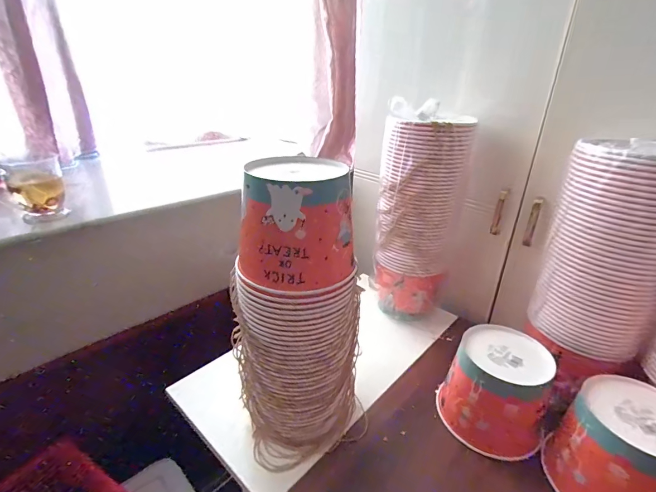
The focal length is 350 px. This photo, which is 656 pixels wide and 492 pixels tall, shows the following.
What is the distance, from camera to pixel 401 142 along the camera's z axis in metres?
0.66

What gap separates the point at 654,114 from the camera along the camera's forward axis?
69.1cm

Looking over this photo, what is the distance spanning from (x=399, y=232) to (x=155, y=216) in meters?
0.51

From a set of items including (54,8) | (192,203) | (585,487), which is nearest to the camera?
(585,487)

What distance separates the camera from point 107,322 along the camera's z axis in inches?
30.50

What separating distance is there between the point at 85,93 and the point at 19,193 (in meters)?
0.94

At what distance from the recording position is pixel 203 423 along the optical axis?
2.097ft

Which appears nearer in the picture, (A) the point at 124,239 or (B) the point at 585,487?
(B) the point at 585,487

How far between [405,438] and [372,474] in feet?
0.27

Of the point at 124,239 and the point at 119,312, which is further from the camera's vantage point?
the point at 119,312

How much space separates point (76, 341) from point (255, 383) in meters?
0.48

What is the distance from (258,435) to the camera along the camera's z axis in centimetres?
54.5

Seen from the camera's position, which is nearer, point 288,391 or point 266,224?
point 266,224

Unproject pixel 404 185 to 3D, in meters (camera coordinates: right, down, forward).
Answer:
(0.149, -0.118, 0.685)

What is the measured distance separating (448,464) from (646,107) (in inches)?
30.44

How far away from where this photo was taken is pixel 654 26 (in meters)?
0.67

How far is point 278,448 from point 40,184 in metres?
0.73

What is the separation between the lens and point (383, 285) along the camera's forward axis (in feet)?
2.71

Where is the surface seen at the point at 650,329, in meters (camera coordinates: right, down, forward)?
(0.466, 0.121, 0.510)

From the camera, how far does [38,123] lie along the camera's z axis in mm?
1224

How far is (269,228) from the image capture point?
40.8 centimetres

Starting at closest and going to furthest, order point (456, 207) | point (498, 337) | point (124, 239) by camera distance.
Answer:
1. point (498, 337)
2. point (124, 239)
3. point (456, 207)

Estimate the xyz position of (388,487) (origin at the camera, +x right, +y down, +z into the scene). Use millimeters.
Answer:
(84, 336, 491)
